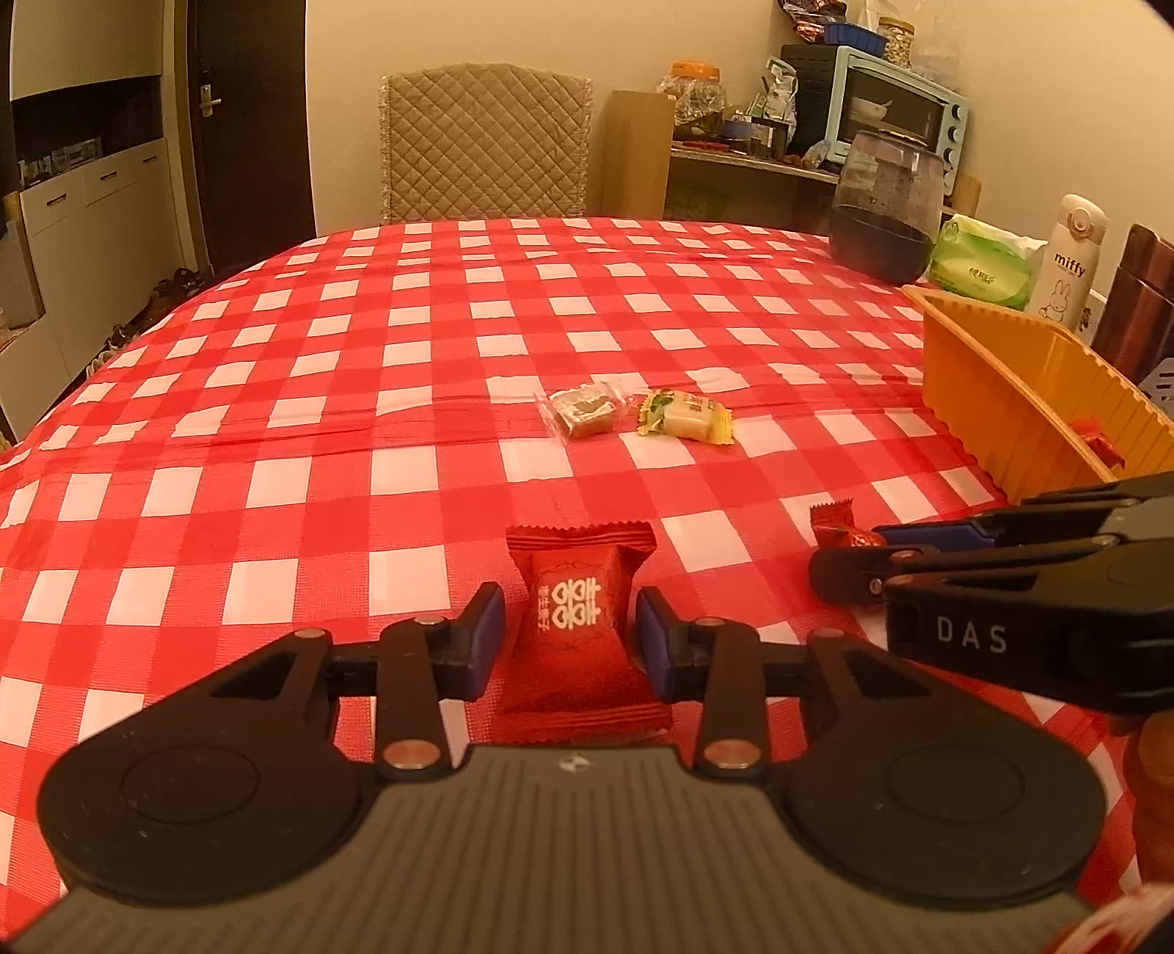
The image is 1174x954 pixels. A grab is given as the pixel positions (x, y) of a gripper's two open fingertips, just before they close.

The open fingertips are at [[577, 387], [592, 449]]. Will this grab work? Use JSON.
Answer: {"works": true}

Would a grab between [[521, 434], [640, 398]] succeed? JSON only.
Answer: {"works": false, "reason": "slips"}

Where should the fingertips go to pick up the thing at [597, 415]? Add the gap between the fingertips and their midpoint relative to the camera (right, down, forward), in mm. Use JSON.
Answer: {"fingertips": [[551, 459], [622, 376]], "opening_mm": 80, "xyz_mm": [9, -24, 254]}

